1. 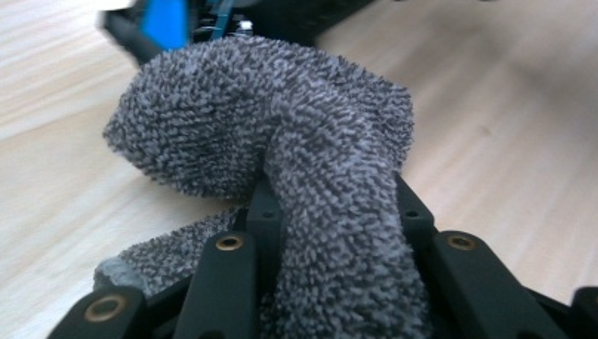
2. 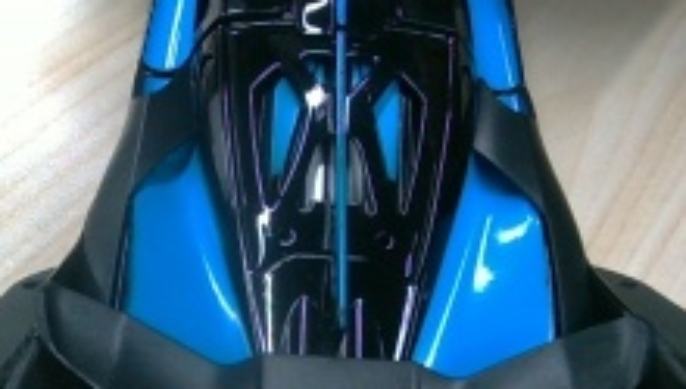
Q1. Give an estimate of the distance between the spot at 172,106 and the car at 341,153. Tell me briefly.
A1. My estimate is 0.024 meters.

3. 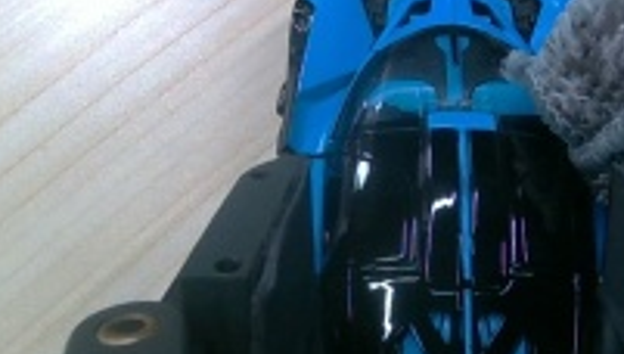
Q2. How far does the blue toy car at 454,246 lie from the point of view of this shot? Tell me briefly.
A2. The blue toy car at 454,246 sits about 0.088 meters away.

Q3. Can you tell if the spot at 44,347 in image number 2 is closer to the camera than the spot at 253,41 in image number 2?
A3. yes

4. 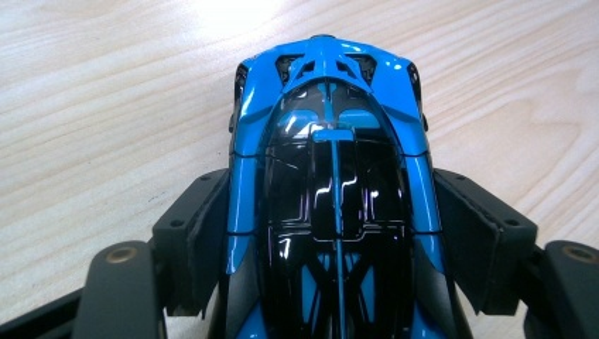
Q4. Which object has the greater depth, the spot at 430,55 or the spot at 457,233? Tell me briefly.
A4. The spot at 430,55 sits farther back.

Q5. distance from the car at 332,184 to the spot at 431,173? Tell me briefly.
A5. It comes to 0.030 meters.

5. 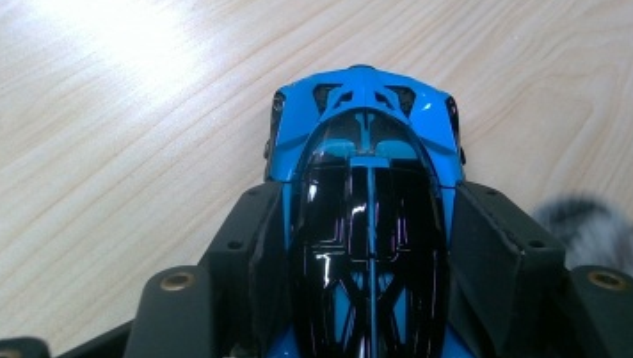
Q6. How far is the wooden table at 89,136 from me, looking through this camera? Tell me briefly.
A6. 0.165 meters.

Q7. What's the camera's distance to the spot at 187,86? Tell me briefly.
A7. Its depth is about 0.179 meters.

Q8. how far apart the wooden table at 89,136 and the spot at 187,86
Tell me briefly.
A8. Just about 0.046 meters.

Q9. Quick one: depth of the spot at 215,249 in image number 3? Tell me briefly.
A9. The depth is 0.077 meters.

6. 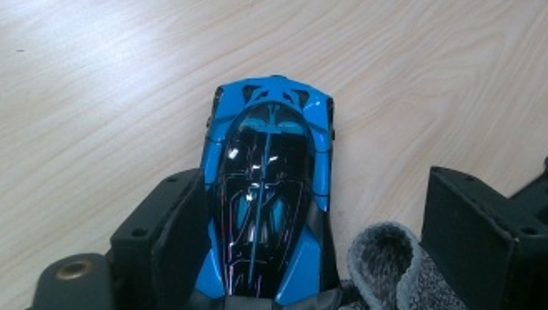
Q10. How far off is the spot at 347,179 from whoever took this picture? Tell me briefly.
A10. I'd estimate 0.201 meters.

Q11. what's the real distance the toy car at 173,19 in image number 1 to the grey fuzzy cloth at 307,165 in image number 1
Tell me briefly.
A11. ~0.064 meters

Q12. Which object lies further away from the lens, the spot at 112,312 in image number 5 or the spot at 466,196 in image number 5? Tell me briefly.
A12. The spot at 112,312 in image number 5, it's more distant.

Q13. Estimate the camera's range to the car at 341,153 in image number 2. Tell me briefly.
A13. Close to 0.083 meters.

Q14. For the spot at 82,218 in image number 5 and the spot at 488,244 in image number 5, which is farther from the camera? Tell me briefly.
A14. Looks like the spot at 82,218 in image number 5.

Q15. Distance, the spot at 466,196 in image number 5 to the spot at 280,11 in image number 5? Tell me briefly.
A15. Somewhere around 0.162 meters.

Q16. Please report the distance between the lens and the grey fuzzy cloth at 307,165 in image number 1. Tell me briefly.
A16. Estimated at 0.072 meters.

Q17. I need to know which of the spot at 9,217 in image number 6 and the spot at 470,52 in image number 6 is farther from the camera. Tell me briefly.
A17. Farther: the spot at 470,52 in image number 6

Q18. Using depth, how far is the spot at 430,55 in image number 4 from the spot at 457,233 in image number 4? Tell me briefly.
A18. Best guess: 0.114 meters.

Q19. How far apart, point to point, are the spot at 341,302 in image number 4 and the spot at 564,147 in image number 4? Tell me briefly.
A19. 0.139 meters or so.

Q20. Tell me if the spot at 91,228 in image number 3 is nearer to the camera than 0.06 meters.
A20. no

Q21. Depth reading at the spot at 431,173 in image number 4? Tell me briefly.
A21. The camera is 0.085 meters from the spot at 431,173 in image number 4.

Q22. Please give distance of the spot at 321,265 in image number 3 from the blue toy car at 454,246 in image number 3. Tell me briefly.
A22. It comes to 0.019 meters.

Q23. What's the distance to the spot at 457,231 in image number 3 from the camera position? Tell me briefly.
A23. It's roughly 0.089 meters from the lens.

